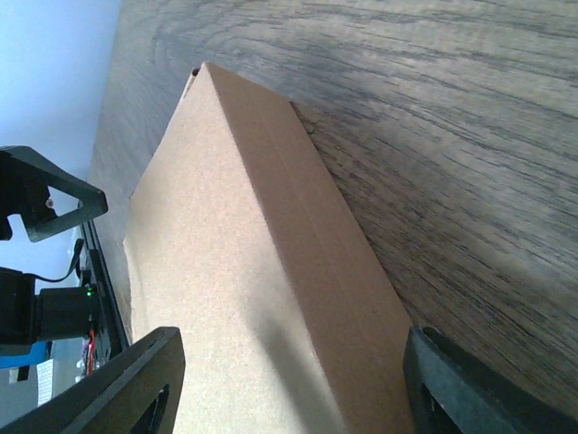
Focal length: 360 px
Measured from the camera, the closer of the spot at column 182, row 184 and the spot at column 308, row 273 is the spot at column 308, row 273.
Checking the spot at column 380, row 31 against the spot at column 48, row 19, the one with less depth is the spot at column 380, row 31.
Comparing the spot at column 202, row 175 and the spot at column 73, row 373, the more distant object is the spot at column 73, row 373.
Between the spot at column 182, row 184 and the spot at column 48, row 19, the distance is 57 centimeters.
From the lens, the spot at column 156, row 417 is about 8 centimeters away.
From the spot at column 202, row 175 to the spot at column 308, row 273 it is 6 centimeters.
